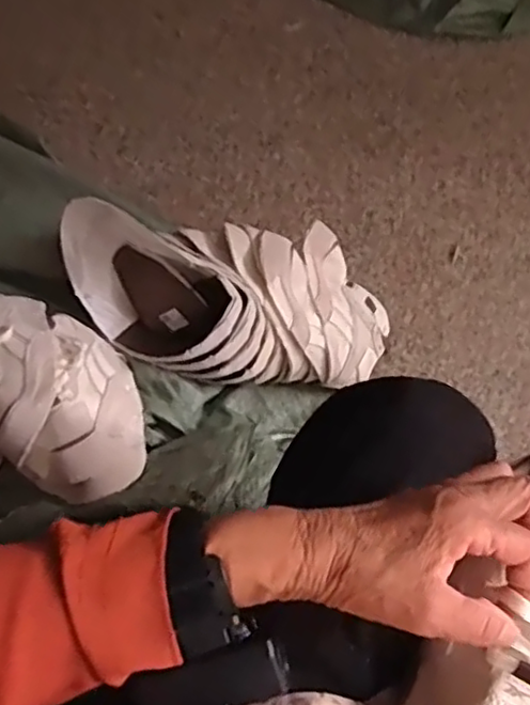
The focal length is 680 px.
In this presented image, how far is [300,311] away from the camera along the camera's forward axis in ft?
2.618

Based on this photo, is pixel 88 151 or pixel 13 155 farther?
pixel 88 151

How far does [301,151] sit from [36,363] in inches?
25.12

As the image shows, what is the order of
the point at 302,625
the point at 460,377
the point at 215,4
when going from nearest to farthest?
the point at 302,625 < the point at 460,377 < the point at 215,4

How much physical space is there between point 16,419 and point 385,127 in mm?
807

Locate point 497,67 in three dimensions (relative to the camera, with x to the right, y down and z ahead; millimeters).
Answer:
(425, -512, 1235)

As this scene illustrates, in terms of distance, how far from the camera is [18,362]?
2.328 feet

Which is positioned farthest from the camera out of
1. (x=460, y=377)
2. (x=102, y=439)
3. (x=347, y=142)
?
(x=347, y=142)

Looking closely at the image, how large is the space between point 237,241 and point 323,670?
1.734 ft

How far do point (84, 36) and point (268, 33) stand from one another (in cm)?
33.4

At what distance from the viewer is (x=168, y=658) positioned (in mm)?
305

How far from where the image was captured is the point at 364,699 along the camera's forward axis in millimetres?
374

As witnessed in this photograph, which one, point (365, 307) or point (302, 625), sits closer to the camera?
point (302, 625)

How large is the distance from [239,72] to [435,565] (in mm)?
1160

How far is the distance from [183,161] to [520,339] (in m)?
0.625

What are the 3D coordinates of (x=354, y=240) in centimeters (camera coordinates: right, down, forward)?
(14.1, -16.9, 105.7)

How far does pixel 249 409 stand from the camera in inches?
33.79

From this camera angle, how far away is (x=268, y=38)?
1336mm

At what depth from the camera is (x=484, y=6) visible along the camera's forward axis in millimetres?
1261

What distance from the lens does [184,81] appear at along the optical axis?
1.277 metres

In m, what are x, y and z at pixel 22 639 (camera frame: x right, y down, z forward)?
(-0.098, 0.118, 0.285)

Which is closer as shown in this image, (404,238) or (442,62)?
(404,238)

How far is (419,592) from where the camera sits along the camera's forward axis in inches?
11.51
